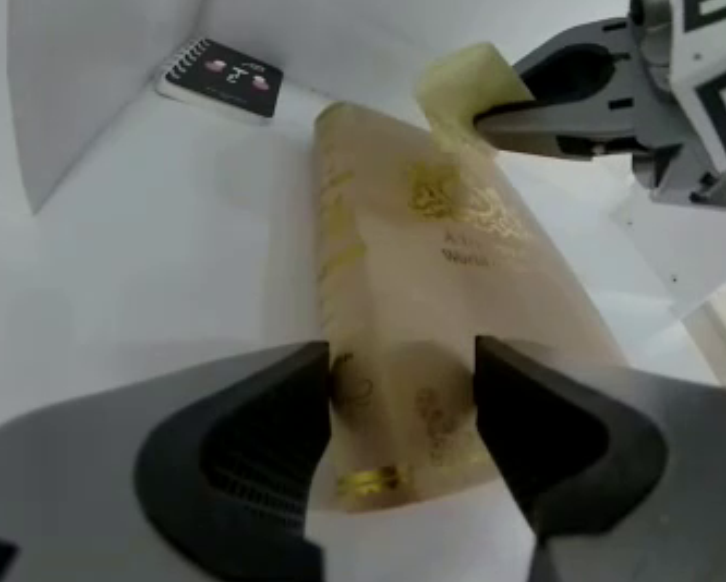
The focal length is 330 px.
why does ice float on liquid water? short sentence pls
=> Ice floats because it is less dense than liquid water.
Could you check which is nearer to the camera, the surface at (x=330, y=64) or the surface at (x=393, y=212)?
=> surface at (x=393, y=212)
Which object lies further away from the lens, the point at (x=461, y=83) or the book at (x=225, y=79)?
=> book
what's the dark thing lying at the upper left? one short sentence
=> It's a small black spiral-bound notebook with a cartoon face on its cover.
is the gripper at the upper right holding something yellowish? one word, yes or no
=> Yes
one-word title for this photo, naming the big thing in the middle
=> Book
